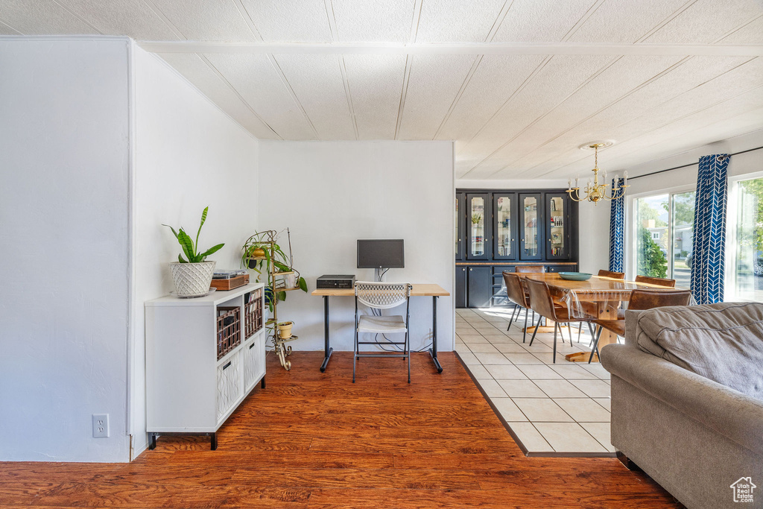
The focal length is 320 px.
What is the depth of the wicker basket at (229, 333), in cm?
218.0
